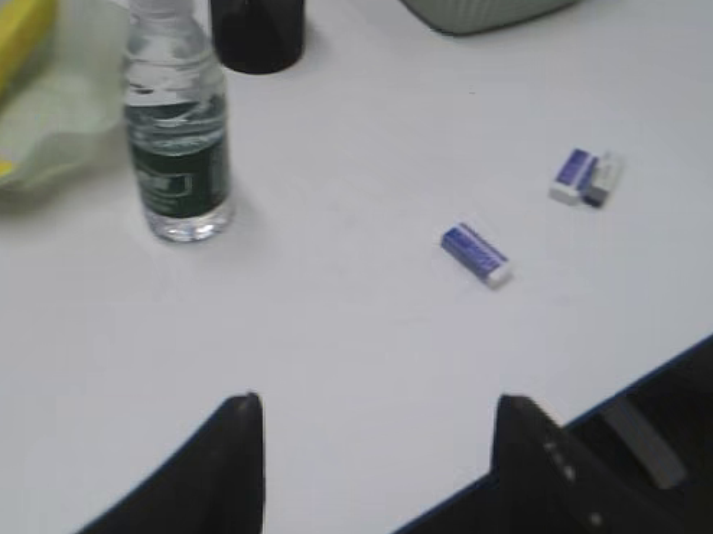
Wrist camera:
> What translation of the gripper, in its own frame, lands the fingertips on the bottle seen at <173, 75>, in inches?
Left 4.1 in, up 1.1 in and forward 11.3 in
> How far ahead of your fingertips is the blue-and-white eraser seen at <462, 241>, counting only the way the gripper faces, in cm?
34.2 cm
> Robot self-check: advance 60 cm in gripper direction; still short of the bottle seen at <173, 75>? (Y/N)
N
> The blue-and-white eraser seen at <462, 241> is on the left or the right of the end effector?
Right
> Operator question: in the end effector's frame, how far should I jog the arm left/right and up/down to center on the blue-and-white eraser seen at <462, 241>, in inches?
Right 2.5 in and down 3.3 in
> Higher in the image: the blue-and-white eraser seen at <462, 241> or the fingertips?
The blue-and-white eraser seen at <462, 241>
